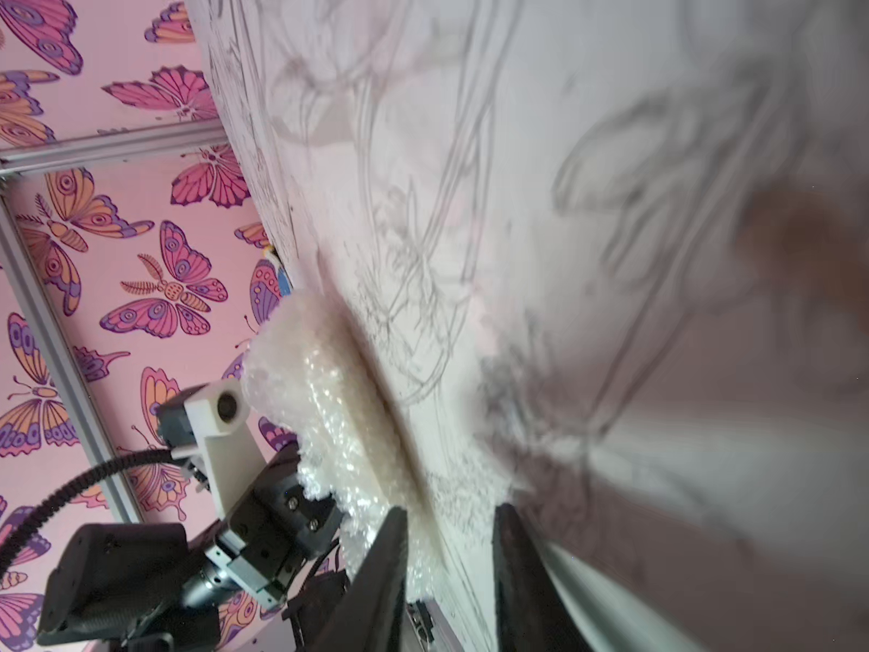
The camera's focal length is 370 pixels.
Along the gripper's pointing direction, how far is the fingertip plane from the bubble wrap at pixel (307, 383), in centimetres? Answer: About 9.7 cm along the axis.
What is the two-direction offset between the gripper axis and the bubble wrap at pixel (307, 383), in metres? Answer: It's 0.077 m left and 0.028 m down in the gripper's frame.
